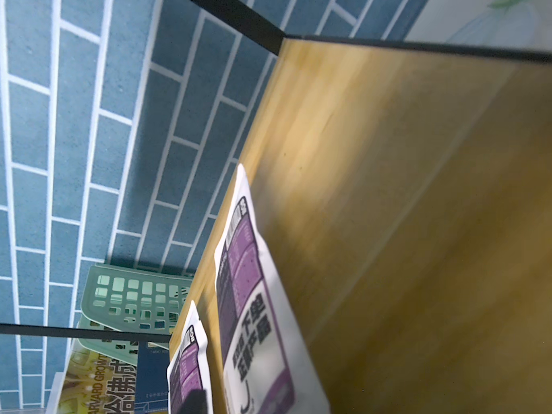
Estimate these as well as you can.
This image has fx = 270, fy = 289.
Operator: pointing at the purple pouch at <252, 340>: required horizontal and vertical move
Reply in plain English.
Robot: Correction is 3 mm right and 14 mm up.
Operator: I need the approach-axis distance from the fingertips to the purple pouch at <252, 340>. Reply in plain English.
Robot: About 10 mm, forward only.
